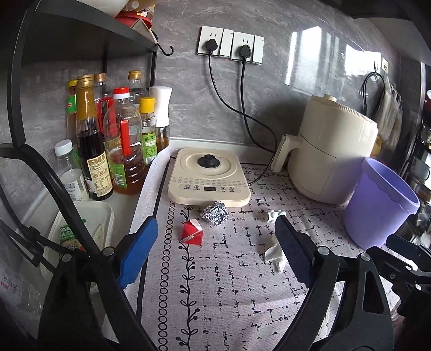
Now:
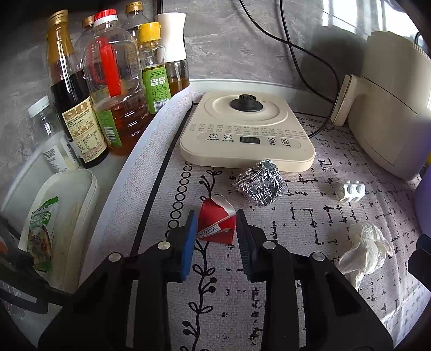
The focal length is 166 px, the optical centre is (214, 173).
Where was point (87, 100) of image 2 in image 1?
[104, 153]
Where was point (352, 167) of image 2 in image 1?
[282, 201]
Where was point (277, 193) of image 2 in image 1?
[223, 219]
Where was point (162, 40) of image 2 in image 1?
[155, 111]
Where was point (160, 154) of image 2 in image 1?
[153, 195]
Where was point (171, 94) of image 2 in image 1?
[157, 151]
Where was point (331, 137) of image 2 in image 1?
[269, 181]
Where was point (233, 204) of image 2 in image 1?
[201, 225]
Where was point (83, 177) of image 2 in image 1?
[102, 207]
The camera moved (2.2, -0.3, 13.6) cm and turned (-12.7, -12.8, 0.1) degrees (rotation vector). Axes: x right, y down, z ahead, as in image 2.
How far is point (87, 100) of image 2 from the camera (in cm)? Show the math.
Same point in image 1: (104, 153)
Lens distortion: too large to triangulate
Estimated depth ≈ 16.1 cm
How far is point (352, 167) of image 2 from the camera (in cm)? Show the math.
Same point in image 1: (282, 201)
Lens distortion: too large to triangulate
Estimated depth ≈ 19.7 cm
